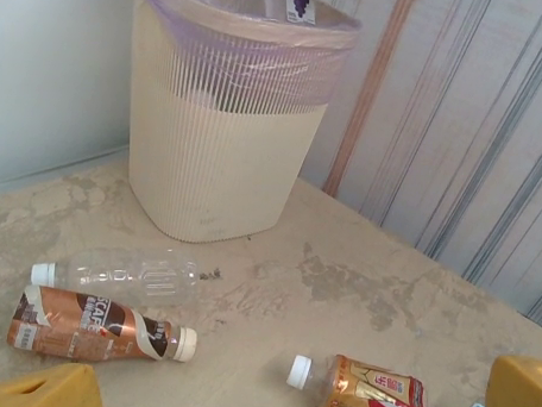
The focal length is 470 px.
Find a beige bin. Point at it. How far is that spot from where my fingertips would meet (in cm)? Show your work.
Where the fingertips would meet: pixel (289, 379), depth ~ 9.4 cm
Beige bin: pixel (233, 85), depth ~ 48.3 cm
Forward = object depth - fingertip depth = 48.3 - 9.4 = 38.9 cm
Right of the fingertips ~ -5.5 cm
Down from the fingertips ~ -16.4 cm
Total distance = sqrt(forward**2 + right**2 + down**2) = sqrt(38.9**2 + (-5.5)**2 + (-16.4)**2) = 42.6 cm
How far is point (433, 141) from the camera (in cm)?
76.1
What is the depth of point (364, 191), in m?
0.863
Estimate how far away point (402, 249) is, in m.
0.748
